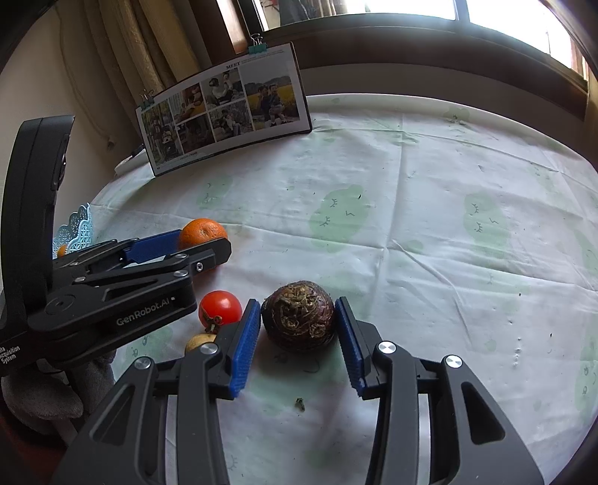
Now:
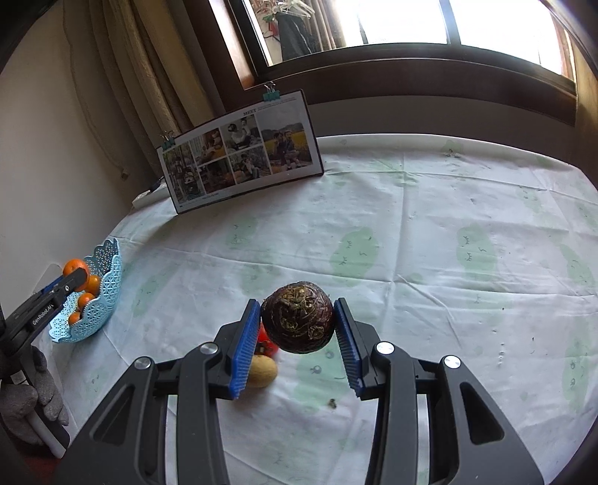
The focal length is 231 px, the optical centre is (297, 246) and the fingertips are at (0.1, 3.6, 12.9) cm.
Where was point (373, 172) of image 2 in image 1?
[367, 130]
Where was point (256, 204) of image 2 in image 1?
[234, 161]
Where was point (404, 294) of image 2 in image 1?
[400, 265]
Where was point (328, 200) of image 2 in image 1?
[314, 156]
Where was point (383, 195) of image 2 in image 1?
[377, 152]
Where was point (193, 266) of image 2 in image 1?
[160, 229]
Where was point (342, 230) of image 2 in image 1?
[326, 187]
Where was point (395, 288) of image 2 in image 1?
[389, 257]
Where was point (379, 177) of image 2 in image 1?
[373, 135]
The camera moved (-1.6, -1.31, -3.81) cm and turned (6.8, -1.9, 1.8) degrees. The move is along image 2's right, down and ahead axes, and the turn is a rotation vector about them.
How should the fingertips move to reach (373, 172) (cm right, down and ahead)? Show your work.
Match in image 1: (367, 130)
Lens distortion: too large to triangulate
Depth ~ 31.2 cm
Right of the camera ~ 11.2 cm
Down from the camera ~ -10.8 cm
Offset = (right, down, depth) - fingertips = (11.2, -10.8, 31.2) - (0.1, 3.6, 12.9) = (11.1, -14.4, 18.3) cm
Between the fingers? no
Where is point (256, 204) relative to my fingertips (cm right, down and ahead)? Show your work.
Match in image 1: (234, 161)
Lens distortion: too large to triangulate
Depth ~ 34.0 cm
Right of the camera = (x - centre x) * depth / focal length = (256 - 297) * 34.0 / 231 = -6.0 cm
Down from the camera = (y - centre y) * depth / focal length = (204 - 246) * 34.0 / 231 = -6.2 cm
Offset = (right, down, depth) - fingertips = (-6.0, -6.2, 34.0) - (0.1, 3.6, 12.9) = (-6.1, -9.8, 21.1) cm
Between the fingers? no
